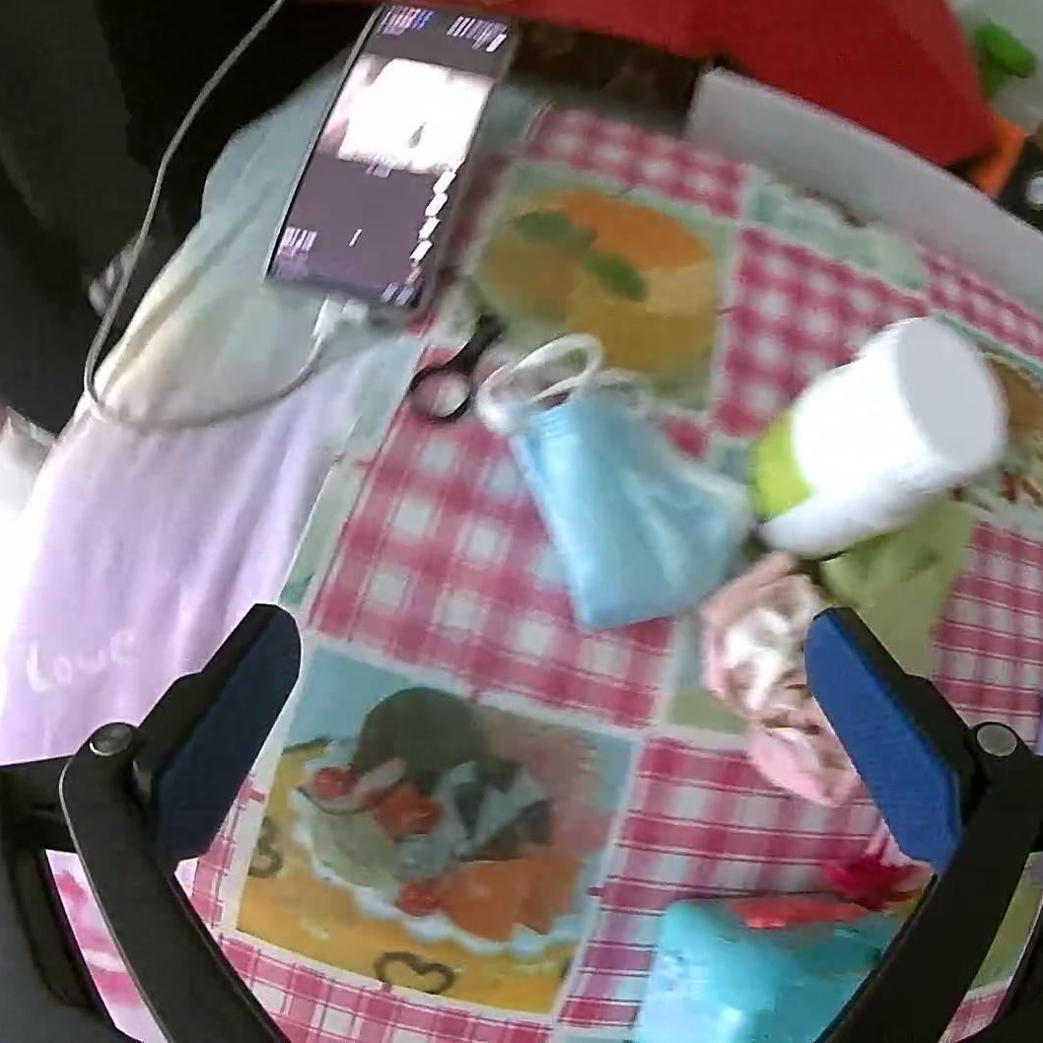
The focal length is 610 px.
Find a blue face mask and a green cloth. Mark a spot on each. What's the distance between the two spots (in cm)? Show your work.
Blue face mask: at (647, 528), depth ≈ 20.1 cm
Green cloth: at (898, 578), depth ≈ 18.7 cm
Gap in the image plane ≈ 9.4 cm
Depth gap = 20.1 - 18.7 = 1.4 cm
Total distance = √(gap in the image plane² + depth gap²) = √(9.4² + 1.4²) = 9.5 cm
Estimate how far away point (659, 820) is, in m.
0.18
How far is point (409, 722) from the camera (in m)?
0.18
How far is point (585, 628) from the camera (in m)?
0.20
